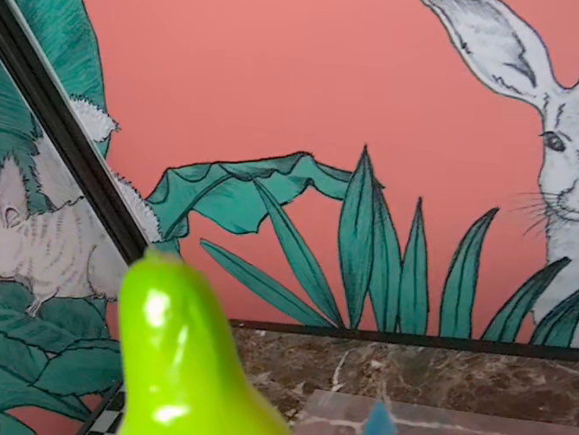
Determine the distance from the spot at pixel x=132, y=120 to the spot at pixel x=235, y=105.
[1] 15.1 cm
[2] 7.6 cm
1
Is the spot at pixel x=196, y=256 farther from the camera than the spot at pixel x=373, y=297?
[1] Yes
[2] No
1
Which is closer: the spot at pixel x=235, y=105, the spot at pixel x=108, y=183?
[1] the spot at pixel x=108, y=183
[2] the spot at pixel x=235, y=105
2
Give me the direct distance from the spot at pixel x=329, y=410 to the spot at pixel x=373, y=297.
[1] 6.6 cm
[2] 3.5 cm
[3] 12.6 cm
3
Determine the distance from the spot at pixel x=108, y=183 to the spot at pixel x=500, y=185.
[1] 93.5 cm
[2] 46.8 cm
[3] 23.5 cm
2
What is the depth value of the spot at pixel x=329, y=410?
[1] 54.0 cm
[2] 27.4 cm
1
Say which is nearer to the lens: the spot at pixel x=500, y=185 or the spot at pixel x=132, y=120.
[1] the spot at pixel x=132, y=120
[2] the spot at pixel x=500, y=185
2
